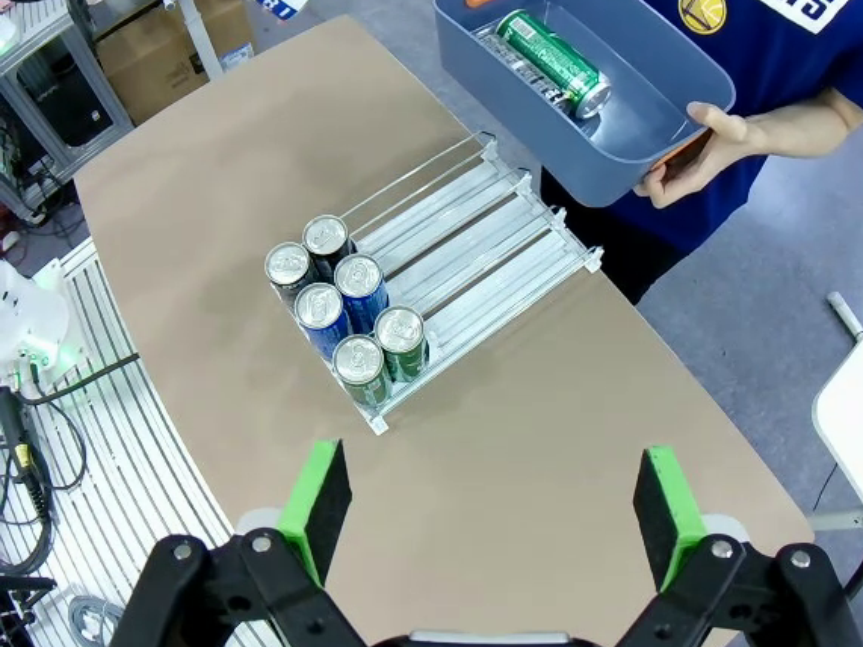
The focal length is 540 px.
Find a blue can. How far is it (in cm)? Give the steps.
Location: (321, 313)
Edge pixels: (306, 331), (344, 306)
Size in the image = sqrt((344 - 306)**2 + (331 - 306)**2) = 45 px
Actual size ~ 4.8 cm
Distance = focal length * actual size / size in the image = 540 * 4.8 / 45 = 57.6 cm
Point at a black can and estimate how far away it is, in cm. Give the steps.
Location: (327, 239)
Edge pixels: (312, 256), (348, 237)
Size in the image = sqrt((348 - 312)**2 + (256 - 237)**2) = 41 px
Actual size ~ 4.6 cm
Distance = focal length * actual size / size in the image = 540 * 4.6 / 41 = 60.6 cm
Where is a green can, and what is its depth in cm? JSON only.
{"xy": [525, 34], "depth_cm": 50.6}
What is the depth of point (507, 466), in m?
0.640
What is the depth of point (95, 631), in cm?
58.9
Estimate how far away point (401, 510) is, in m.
0.611
